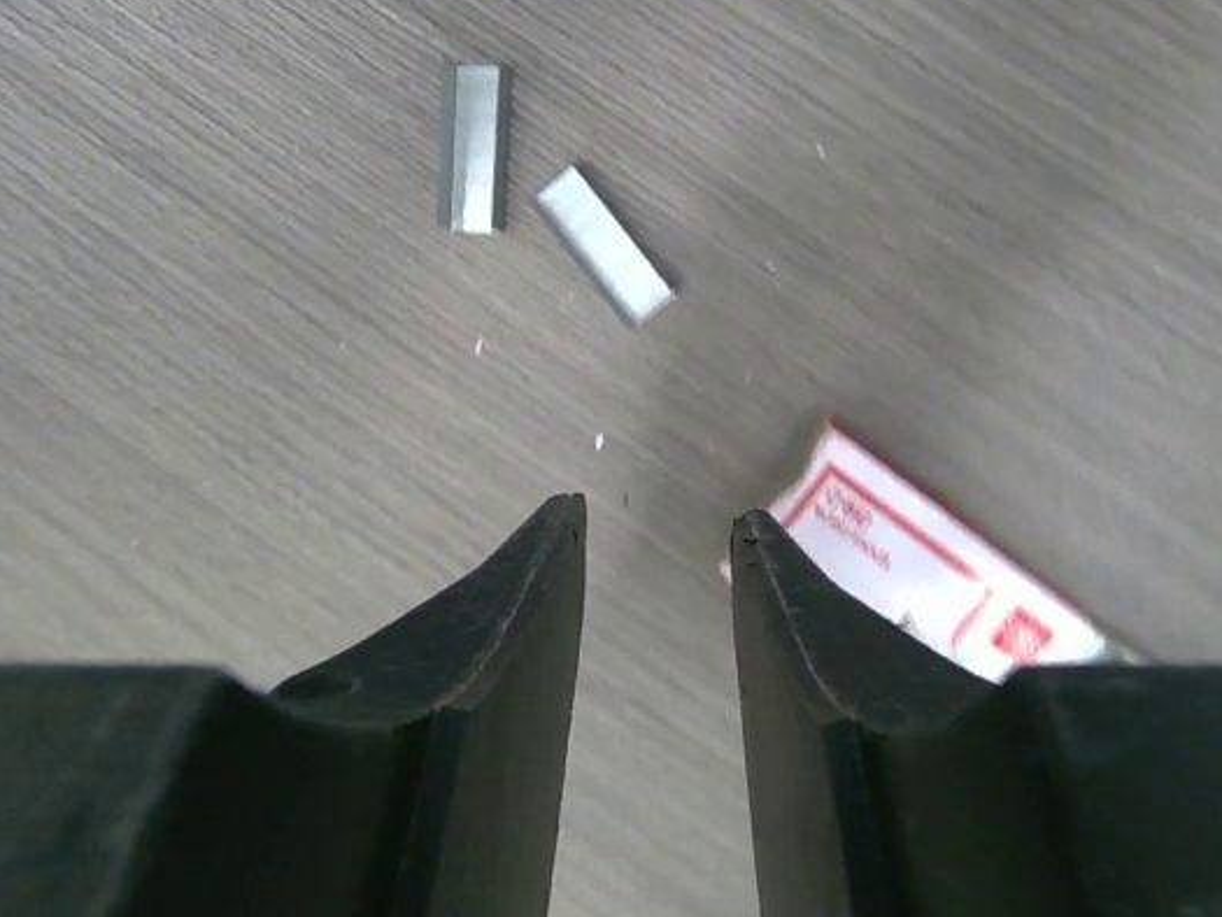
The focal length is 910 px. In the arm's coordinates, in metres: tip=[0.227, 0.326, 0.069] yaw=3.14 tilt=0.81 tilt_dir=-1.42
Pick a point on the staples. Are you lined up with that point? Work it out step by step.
Staples: at (475, 147)
Going straight down, the gripper lands at: (696, 477)
Gap right in the image ≈ -0.048 m
Gap up in the image ≈ 0.071 m
Image right, in the arm's axes = (cos(yaw), sin(yaw)) = (cos(3.14), sin(3.14)) = (-1.000, 0.002)
Image up, in the arm's axes = (-sin(yaw), cos(yaw)) = (-0.002, -1.000)
Move = gap right × image right + gap up × image up = -0.048 × (-1.000, 0.002) + 0.071 × (-0.002, -1.000) = (0.048, -0.071) m
Goal = tip + move = (0.227, 0.326) + (0.048, -0.071) = (0.275, 0.255) m
Length of the move = √(0.048² + (-0.071)²) = 0.086 m
Lined up (within 0.02 m)? 0.086 ≥ 0.02, so no
